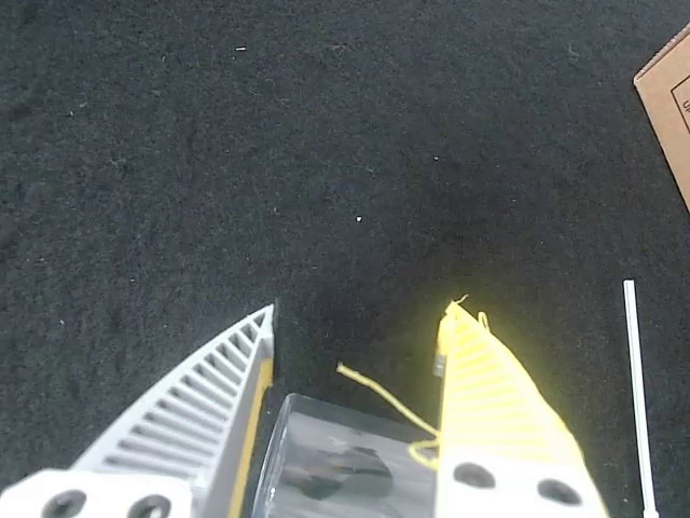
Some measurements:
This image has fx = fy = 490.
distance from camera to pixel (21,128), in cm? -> 20.4 centimetres.
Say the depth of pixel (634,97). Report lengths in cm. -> 25.5 centimetres.
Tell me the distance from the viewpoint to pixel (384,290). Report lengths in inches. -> 7.8 inches.
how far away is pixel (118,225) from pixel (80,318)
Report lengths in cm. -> 3.9 centimetres.
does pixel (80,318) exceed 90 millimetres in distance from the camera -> Yep.
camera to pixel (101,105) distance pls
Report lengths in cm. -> 21.3 centimetres.
